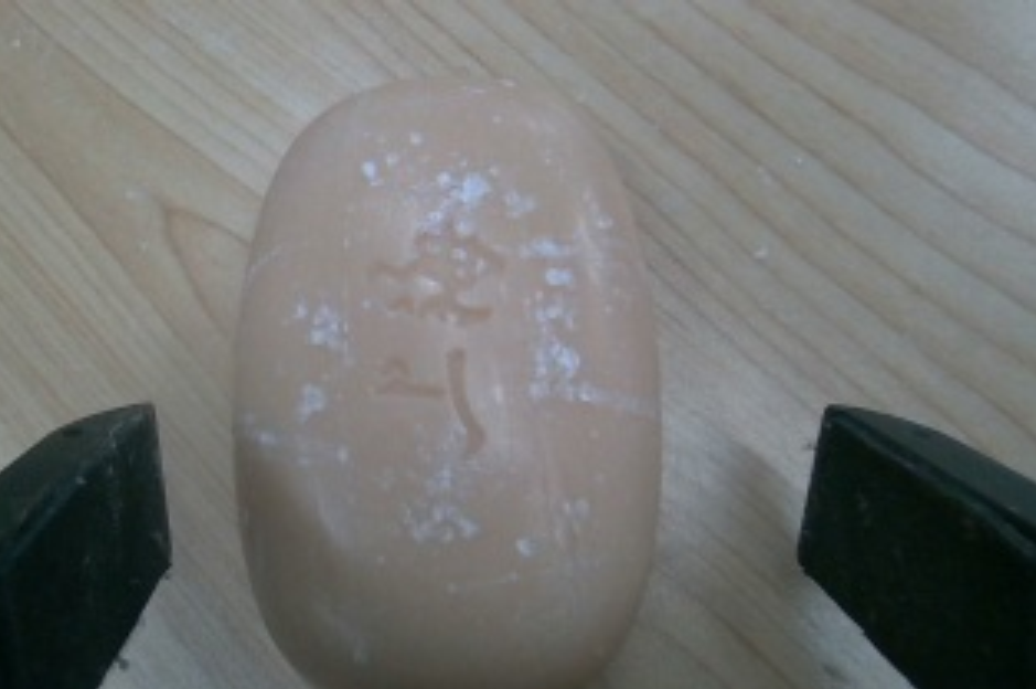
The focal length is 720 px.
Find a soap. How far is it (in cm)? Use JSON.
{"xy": [448, 389], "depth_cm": 8.7}
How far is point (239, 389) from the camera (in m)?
0.095
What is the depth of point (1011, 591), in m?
0.062
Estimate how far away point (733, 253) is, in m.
0.116
